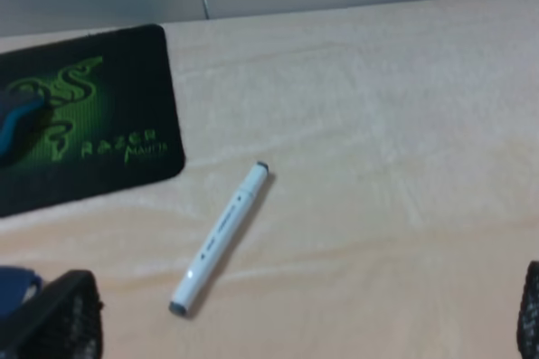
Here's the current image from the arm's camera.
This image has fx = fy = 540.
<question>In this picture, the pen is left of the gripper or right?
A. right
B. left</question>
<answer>B</answer>
